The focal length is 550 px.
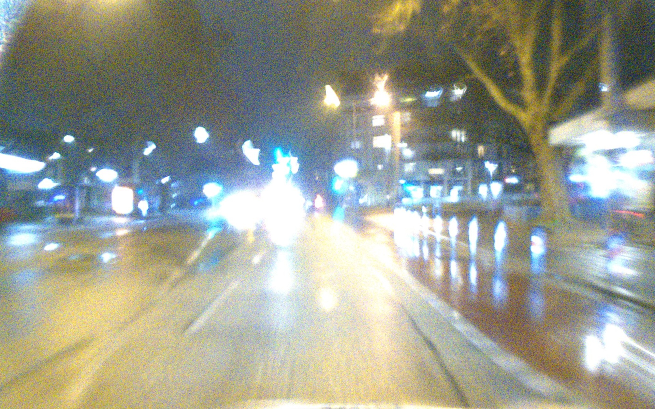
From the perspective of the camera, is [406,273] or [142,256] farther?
[142,256]

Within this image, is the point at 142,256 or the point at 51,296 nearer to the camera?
the point at 51,296

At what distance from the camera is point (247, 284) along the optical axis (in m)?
8.80

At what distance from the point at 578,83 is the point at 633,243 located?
13.1 metres

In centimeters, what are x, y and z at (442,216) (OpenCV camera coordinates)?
(376, 52, 1885)

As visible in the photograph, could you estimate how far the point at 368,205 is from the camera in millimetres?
57858

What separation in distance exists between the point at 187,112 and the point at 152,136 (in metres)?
5.46

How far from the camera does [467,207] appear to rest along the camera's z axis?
14894mm

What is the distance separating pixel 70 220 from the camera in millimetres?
33149

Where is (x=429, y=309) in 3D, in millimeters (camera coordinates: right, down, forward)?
(1218, 1308, 6965)

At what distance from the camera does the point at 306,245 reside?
1520 cm

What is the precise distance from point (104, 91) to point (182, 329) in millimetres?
39460

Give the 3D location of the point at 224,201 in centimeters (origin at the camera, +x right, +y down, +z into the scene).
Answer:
(-1310, 0, 6650)

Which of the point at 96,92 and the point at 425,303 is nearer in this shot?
the point at 425,303

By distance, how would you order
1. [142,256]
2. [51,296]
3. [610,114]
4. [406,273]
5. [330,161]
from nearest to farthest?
[51,296] < [406,273] < [610,114] < [142,256] < [330,161]

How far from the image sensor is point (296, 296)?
787cm

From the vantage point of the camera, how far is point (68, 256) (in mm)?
13096

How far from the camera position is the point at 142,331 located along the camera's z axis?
19.3 ft

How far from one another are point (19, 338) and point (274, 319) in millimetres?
2651

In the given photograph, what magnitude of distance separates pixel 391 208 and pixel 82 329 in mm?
21832

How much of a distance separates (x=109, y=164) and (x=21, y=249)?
4692cm

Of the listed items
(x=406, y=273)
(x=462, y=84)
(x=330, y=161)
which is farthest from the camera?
(x=330, y=161)

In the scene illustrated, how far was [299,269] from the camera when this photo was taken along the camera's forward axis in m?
10.5
